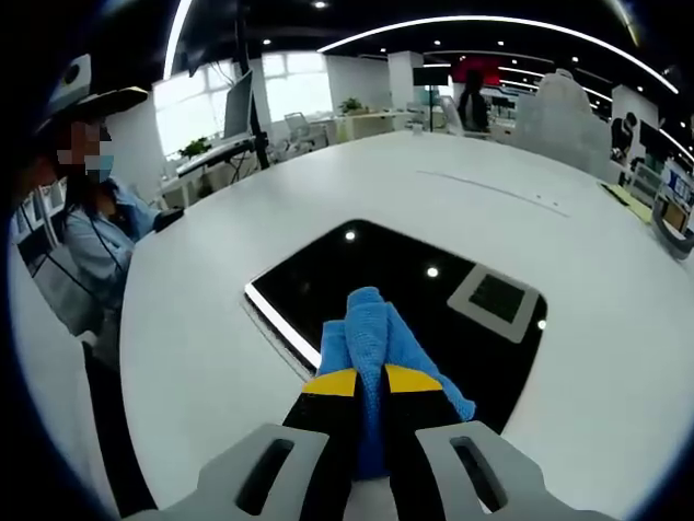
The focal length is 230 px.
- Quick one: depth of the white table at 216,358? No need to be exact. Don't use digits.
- fifteen centimetres
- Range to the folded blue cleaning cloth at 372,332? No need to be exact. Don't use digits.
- twelve centimetres
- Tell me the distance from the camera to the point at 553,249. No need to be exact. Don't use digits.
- nineteen centimetres
